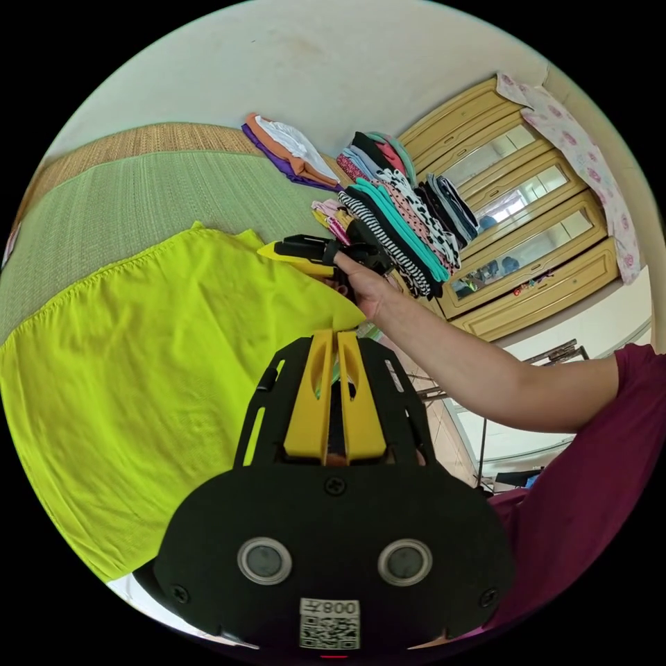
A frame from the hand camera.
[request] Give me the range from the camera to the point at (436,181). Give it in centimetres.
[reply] 106 cm.
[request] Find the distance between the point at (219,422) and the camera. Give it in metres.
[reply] 0.26 m.
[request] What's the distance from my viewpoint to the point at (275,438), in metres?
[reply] 0.06 m.
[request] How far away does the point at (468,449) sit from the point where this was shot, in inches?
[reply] 102 in.
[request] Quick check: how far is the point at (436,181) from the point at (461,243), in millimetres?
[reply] 524 mm.
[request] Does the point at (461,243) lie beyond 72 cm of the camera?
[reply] Yes.
